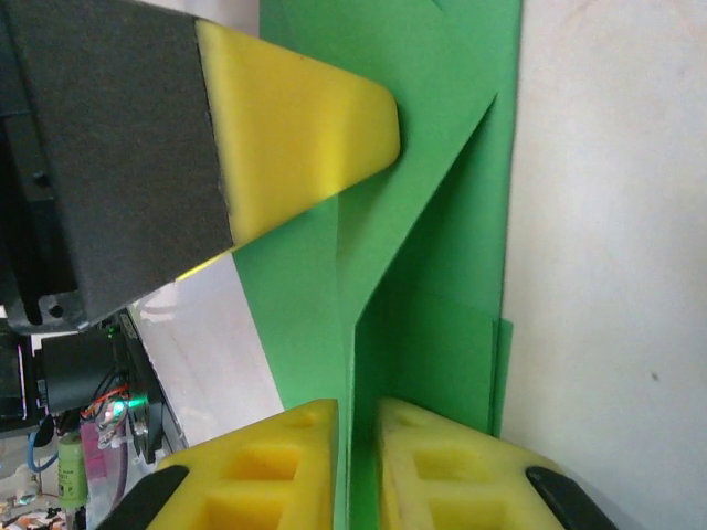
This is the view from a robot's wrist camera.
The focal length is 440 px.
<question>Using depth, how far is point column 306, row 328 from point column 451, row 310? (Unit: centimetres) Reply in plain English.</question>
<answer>Between point column 306, row 328 and point column 451, row 310, the distance is 6.1 centimeters.</answer>
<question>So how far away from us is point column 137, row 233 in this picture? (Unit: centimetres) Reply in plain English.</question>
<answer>Along the camera's viewing axis, point column 137, row 233 is 7.3 centimeters out.</answer>
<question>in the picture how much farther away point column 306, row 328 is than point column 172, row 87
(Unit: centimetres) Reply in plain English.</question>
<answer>How much farther point column 306, row 328 is than point column 172, row 87 from the camera: 6.5 centimeters.</answer>
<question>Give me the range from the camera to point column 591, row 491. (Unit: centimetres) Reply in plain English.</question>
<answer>Point column 591, row 491 is at a depth of 6.6 centimeters.</answer>
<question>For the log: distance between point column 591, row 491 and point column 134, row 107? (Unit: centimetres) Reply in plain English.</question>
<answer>Going straight from point column 591, row 491 to point column 134, row 107 covers 9.3 centimeters.</answer>
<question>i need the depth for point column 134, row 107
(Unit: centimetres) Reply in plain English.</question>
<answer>Point column 134, row 107 appears at a camera distance of 6.8 centimeters.</answer>
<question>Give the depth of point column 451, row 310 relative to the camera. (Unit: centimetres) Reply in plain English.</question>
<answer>In camera coordinates, point column 451, row 310 has a depth of 8.3 centimeters.</answer>
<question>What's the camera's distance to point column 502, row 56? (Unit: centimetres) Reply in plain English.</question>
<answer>Point column 502, row 56 sits 7.1 centimeters from the camera.</answer>
